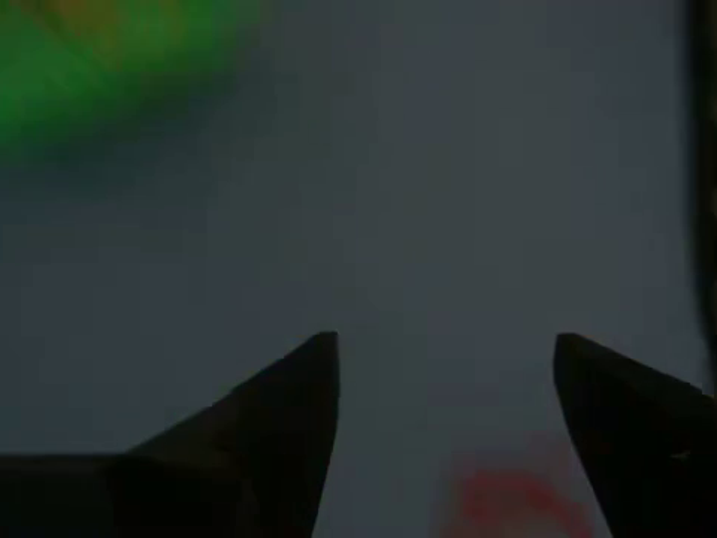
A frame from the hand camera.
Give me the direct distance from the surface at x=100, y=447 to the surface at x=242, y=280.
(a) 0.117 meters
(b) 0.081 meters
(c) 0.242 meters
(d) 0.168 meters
b
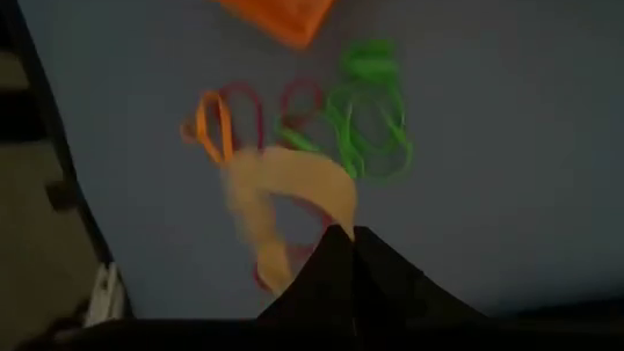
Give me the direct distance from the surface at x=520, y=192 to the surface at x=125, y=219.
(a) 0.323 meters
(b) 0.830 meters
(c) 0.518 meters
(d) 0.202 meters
a
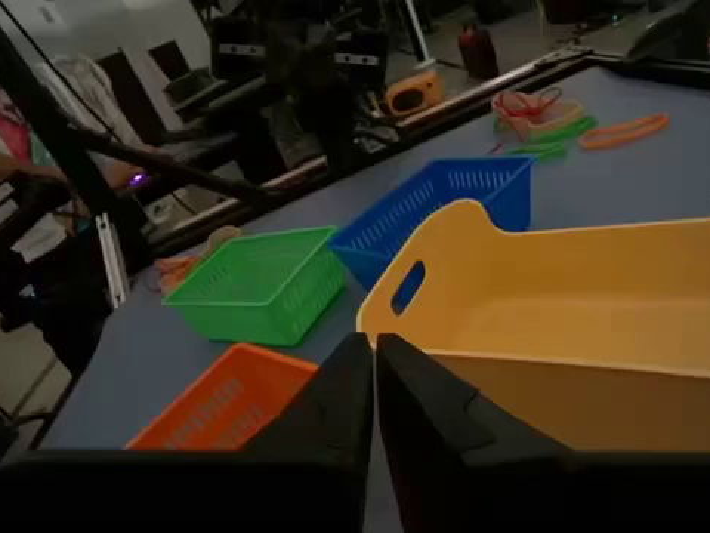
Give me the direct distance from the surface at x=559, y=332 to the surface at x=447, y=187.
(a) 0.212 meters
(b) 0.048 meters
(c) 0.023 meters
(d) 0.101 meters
a
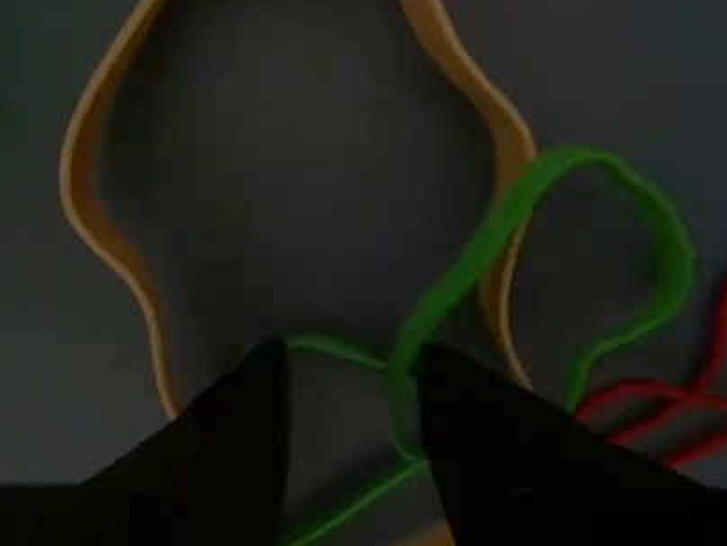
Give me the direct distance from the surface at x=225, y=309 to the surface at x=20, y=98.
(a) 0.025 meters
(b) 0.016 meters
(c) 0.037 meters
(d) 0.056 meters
d
